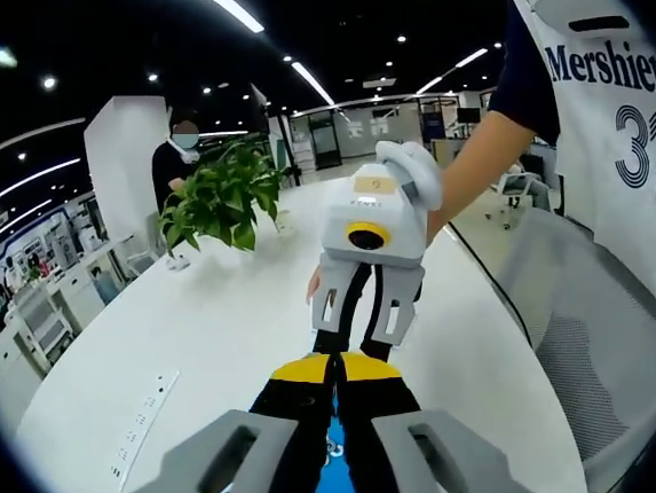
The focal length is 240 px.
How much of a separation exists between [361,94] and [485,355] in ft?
19.34

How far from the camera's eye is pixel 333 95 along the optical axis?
4.81 meters

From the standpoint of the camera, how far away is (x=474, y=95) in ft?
13.98

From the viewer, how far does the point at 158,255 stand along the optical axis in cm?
197.5

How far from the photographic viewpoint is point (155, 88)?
212.9 cm

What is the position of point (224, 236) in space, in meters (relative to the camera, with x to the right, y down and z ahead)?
(-0.257, -0.024, 0.561)

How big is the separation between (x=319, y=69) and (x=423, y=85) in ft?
8.54

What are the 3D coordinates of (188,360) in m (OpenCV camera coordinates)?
(-0.262, 0.214, 0.359)

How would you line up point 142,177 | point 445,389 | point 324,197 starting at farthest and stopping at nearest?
point 142,177, point 324,197, point 445,389

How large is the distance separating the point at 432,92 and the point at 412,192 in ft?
20.72

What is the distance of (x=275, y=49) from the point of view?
2617 mm

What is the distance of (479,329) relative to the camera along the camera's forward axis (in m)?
0.30

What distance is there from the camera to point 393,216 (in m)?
0.14

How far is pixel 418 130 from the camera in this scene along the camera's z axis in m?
4.99

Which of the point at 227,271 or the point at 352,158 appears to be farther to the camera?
the point at 352,158

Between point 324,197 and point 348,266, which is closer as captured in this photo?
point 348,266

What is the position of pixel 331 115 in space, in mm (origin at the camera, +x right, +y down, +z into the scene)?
(75, -3029, 4980)

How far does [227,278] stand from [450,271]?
573mm

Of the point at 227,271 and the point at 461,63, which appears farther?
the point at 461,63

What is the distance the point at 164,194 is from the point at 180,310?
3.294 ft

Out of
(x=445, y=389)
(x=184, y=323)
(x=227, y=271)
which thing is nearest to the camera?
(x=445, y=389)

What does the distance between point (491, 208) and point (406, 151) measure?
9.877 feet

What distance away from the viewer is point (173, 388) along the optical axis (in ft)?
0.97
